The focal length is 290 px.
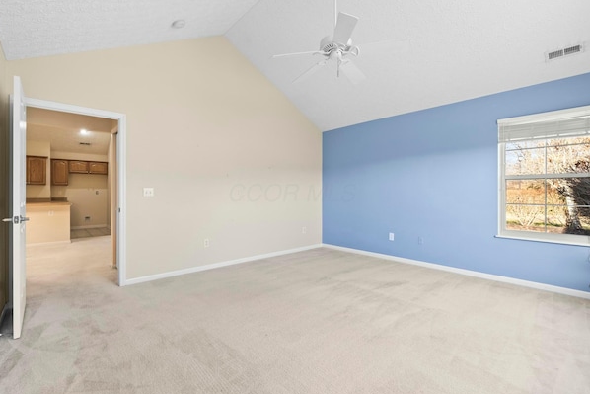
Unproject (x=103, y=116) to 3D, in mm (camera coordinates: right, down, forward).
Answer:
(-2292, -967, 3425)

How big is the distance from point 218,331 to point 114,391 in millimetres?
842

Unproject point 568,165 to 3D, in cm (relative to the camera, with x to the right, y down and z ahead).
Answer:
(324, -38, 347)

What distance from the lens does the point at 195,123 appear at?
165 inches

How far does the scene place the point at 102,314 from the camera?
2721 millimetres

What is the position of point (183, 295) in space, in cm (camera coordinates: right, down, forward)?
(-124, 109, 323)

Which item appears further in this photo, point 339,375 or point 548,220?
point 548,220

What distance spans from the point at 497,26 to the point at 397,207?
276 centimetres

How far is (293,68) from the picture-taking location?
15.0 feet

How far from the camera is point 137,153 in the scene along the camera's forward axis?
12.0ft

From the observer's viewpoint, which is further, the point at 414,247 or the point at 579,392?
the point at 414,247

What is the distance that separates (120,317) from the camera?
8.72 feet

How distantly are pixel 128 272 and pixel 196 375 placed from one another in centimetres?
229

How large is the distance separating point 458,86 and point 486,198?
156cm

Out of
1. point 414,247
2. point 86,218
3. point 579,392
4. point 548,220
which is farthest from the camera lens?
point 86,218

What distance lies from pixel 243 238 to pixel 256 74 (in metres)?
2.80

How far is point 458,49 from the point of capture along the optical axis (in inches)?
134

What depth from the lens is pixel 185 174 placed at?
410 centimetres

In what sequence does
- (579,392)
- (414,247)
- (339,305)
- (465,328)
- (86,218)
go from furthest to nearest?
(86,218) > (414,247) > (339,305) > (465,328) > (579,392)

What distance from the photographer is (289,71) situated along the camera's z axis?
15.4ft

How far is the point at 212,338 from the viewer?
2.30 m

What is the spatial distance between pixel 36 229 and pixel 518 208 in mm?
8745

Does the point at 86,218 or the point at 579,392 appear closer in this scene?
the point at 579,392
